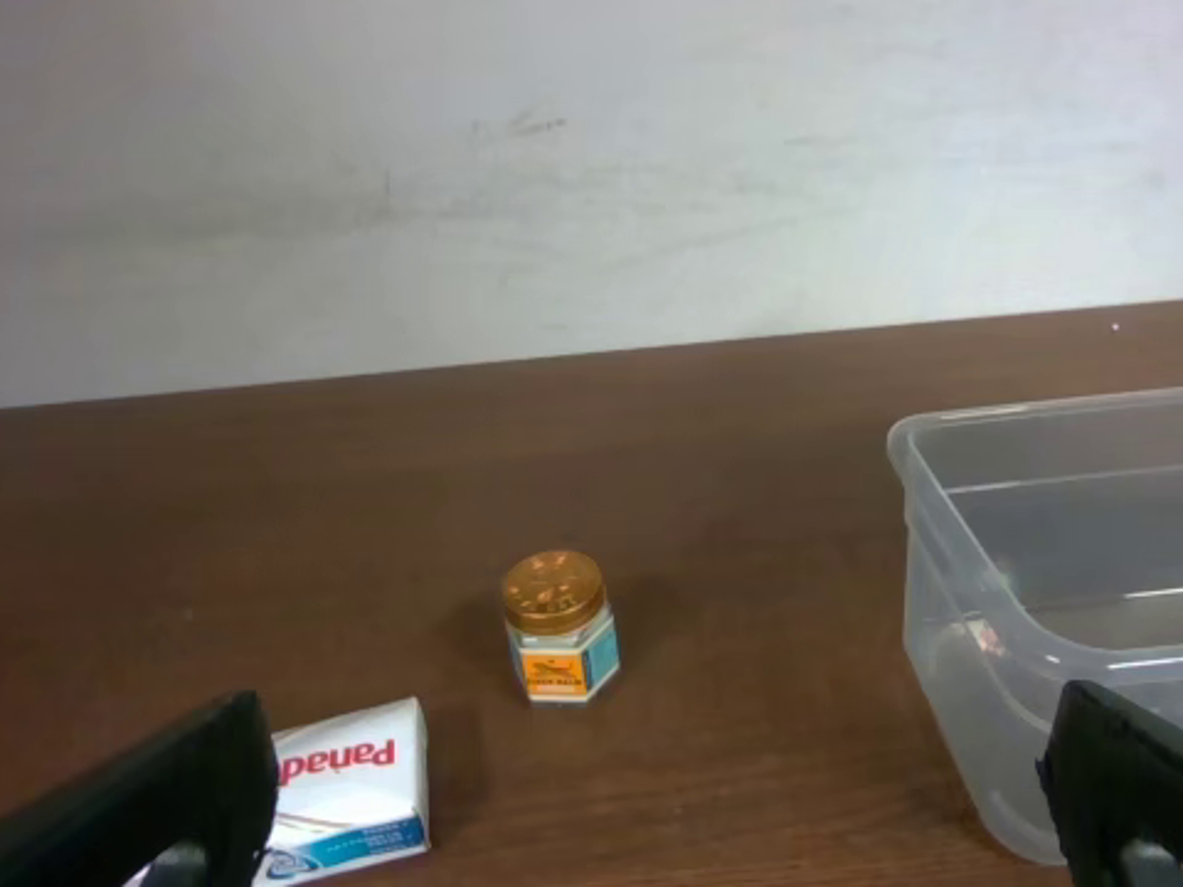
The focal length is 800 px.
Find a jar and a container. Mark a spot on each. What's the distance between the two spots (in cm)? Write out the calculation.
Jar: pixel (553, 587), depth ≈ 29.9 cm
Container: pixel (1176, 543), depth ≈ 32.5 cm
Offset across the image ≈ 25.1 cm
Depth offset = 32.5 − 29.9 = 2.6 cm
Straight-line distance = √(offset across the image² + depth offset²) = √(25.1² + 2.6²) = 25.2 cm
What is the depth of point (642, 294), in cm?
60.5
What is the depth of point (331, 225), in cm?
56.6
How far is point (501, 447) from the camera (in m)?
0.503
